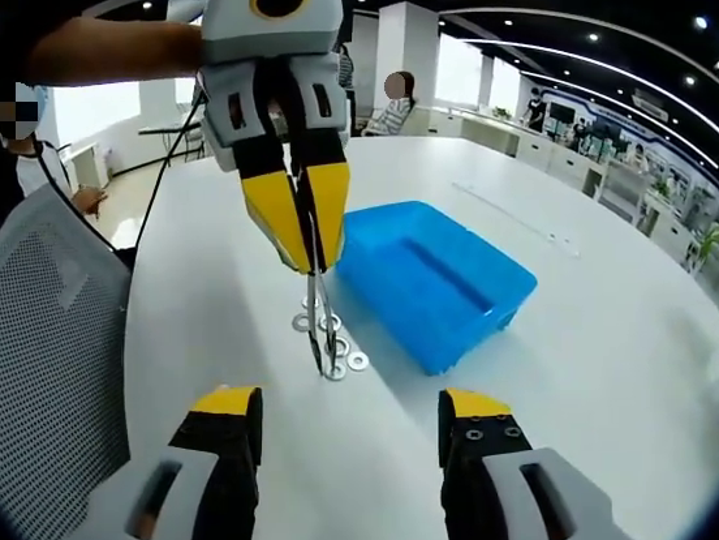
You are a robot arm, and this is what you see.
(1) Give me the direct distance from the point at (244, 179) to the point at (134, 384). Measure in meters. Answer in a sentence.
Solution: The segment joining the point at (244, 179) and the point at (134, 384) has a length of 0.18 m.
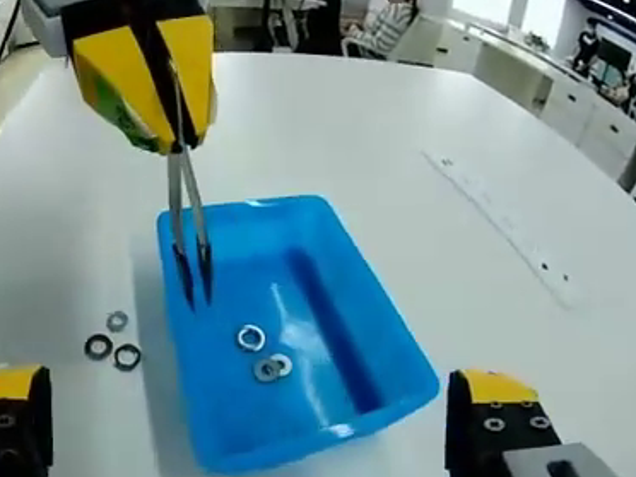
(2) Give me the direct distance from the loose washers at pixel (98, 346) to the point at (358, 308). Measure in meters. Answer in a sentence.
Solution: The segment joining the loose washers at pixel (98, 346) and the point at (358, 308) has a length of 0.17 m.
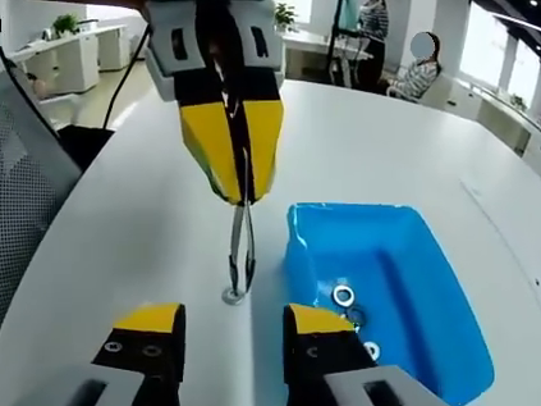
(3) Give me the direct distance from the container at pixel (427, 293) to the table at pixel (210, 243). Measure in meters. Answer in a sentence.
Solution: The segment joining the container at pixel (427, 293) and the table at pixel (210, 243) has a length of 0.19 m.
